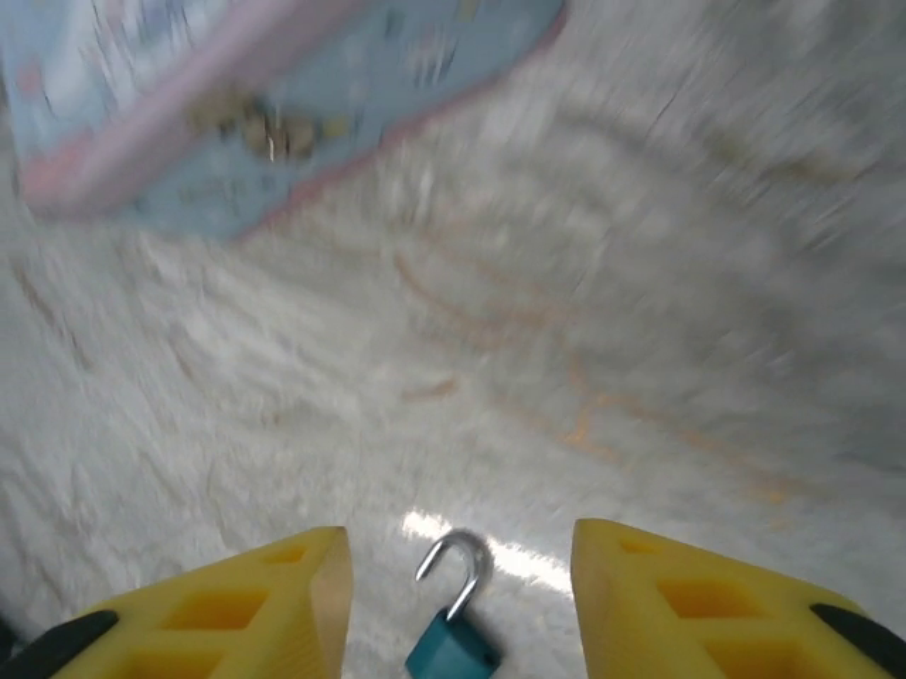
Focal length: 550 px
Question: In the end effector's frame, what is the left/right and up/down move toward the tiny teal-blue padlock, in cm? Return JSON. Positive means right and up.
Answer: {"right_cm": -0.2, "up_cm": -9.0}

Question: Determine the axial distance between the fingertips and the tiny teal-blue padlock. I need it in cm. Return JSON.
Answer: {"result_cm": 4.6}

